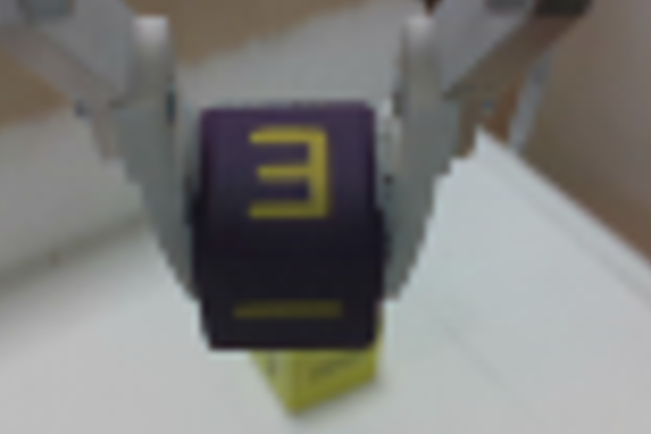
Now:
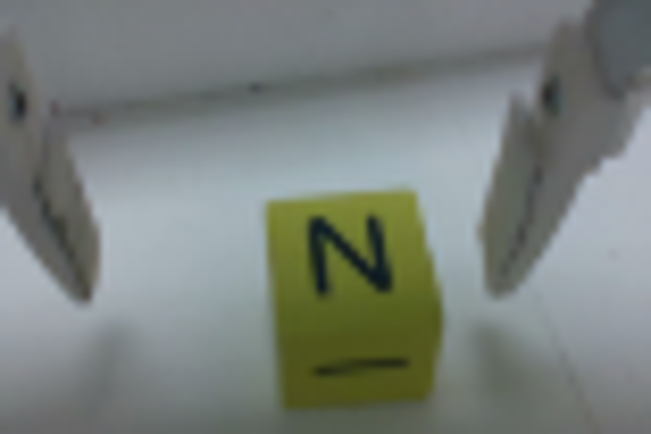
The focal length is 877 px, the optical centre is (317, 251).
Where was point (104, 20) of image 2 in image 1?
[59, 201]
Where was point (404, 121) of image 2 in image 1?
hidden
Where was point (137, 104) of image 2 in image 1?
[82, 257]
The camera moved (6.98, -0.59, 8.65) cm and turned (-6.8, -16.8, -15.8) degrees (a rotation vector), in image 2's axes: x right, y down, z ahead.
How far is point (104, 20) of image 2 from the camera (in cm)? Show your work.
Match in image 1: (59, 201)
Lens distortion: small
With the camera's turn undone = (59, 201) rotated by (6.8, 16.8, 15.8) degrees = (355, 67)
Disparity in x = 355 - 104 = 251 px
Pixels from centre = 355 - 317 = 38 px
Depth = (focal length · move right - pixels from centre · move ahead) / disparity = (877 · 6.98 - 38 · 8.65) / 251 = (6121.46 - 328.7) / 251 = 5792.76 / 251 = 23.1 cm
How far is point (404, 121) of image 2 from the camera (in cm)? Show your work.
Match in image 1: hidden, so can't triangulate
Depth ≈ 25.4 cm
